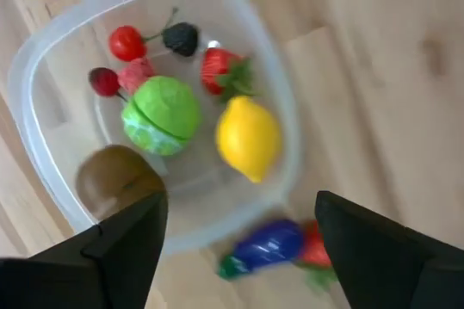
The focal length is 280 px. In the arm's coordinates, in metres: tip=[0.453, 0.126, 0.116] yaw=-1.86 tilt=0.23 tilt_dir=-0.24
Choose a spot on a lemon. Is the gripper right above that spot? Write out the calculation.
Lemon: at (248, 136)
Going straight down, the gripper lands at: (239, 172)
Gap right in the picture ≈ 0.006 m
Gap up in the picture ≈ 0.024 m
Picture right, in the arm's axes = (cos(yaw), sin(yaw)) = (cos(-1.86), sin(-1.86)) = (-0.285, -0.958)
Picture up, in the arm's axes = (-sin(yaw), cos(yaw)) = (0.958, -0.285)
Move = gap right × picture right + gap up × picture up = 0.006 × (-0.285, -0.958) + 0.024 × (0.958, -0.285) = (0.021, -0.013) m
Target = tip + move = (0.453, 0.126) + (0.021, -0.013) = (0.474, 0.113) m
Distance to move = √(0.021² + (-0.013)²) = 0.025 m
Lined up (within 0.02 m)? 0.025 ≥ 0.02, so no
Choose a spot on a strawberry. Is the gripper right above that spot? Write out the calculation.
Strawberry: at (222, 70)
Going straight down, the gripper lands at: (239, 172)
Gap right in the picture ≈ -0.011 m
Gap up in the picture ≈ 0.068 m
Picture right, in the arm's axes = (cos(yaw), sin(yaw)) = (cos(-1.86), sin(-1.86)) = (-0.285, -0.958)
Picture up, in the arm's axes = (-sin(yaw), cos(yaw)) = (0.958, -0.285)
Move = gap right × picture right + gap up × picture up = -0.011 × (-0.285, -0.958) + 0.068 × (0.958, -0.285) = (0.068, -0.009) m
Target = tip + move = (0.453, 0.126) + (0.068, -0.009) = (0.521, 0.117) m
Distance to move = √(0.068² + (-0.009)²) = 0.069 m
Lined up (within 0.02 m)? 0.069 ≥ 0.02, so no
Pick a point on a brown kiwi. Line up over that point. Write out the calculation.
Brown kiwi: at (117, 179)
Going straight down, the gripper lands at: (239, 172)
Gap right in the picture ≈ -0.080 m
Gap up in the picture ≈ -0.004 m
Picture right, in the arm's axes = (cos(yaw), sin(yaw)) = (cos(-1.86), sin(-1.86)) = (-0.285, -0.958)
Picture up, in the arm's axes = (-sin(yaw), cos(yaw)) = (0.958, -0.285)
Move = gap right × picture right + gap up × picture up = -0.080 × (-0.285, -0.958) + (-0.004) × (0.958, -0.285) = (0.019, 0.078) m
Target = tip + move = (0.453, 0.126) + (0.019, 0.078) = (0.472, 0.204) m
Distance to move = √(0.019² + 0.078²) = 0.080 m
Lined up to begin with (within 0.02 m)? 0.080 ≥ 0.02, so no
